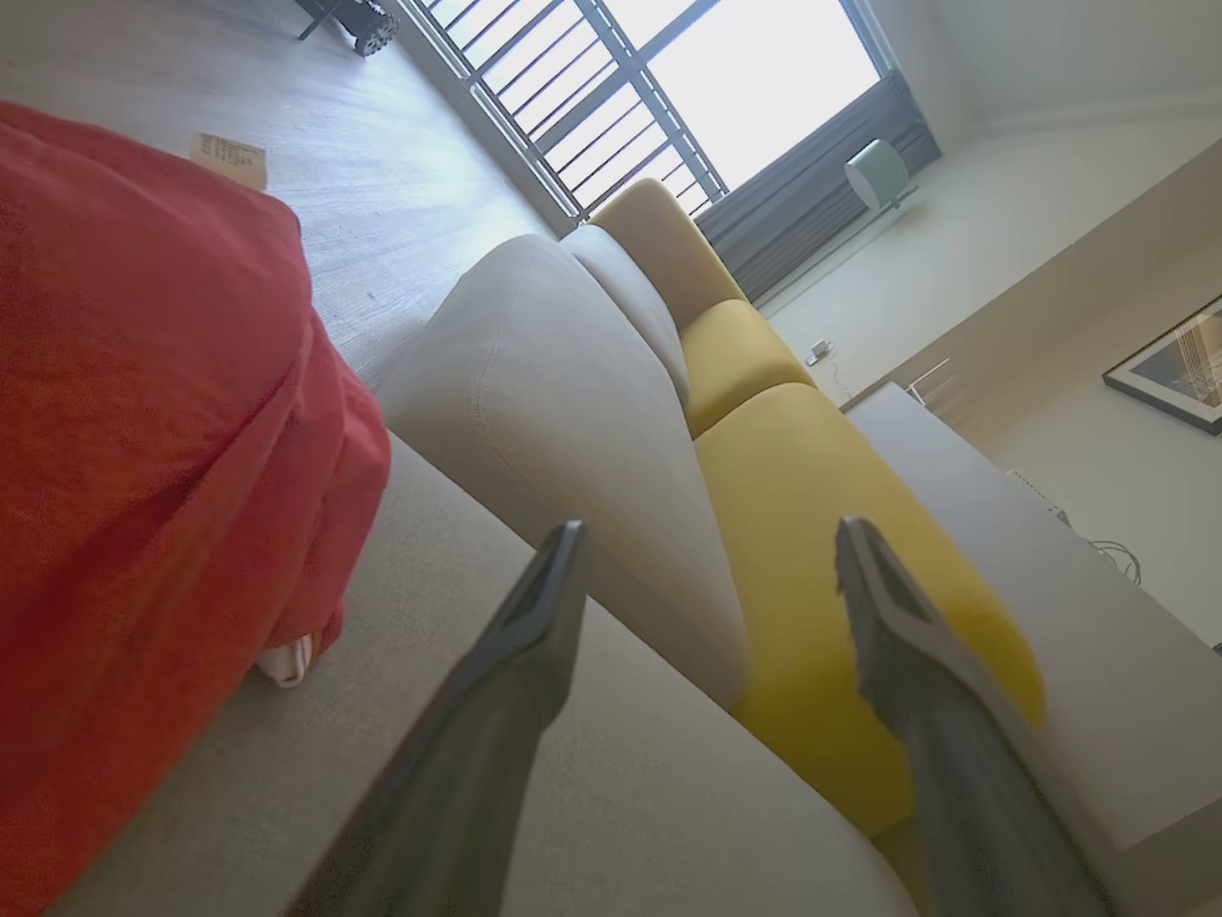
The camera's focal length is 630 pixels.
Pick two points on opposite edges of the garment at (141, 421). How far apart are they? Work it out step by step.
True size ≈ 20.6 cm
Edges: (141, 144), (141, 801)
Size in pixels = 801 - 144 = 657 px
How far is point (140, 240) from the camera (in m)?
0.18
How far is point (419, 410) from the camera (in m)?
0.65
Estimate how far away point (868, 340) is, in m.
2.09
